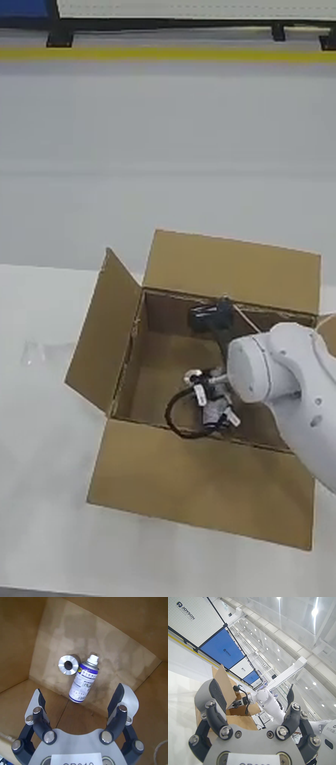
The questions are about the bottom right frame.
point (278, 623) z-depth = 8.34m
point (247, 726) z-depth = 0.44m
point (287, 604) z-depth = 6.39m
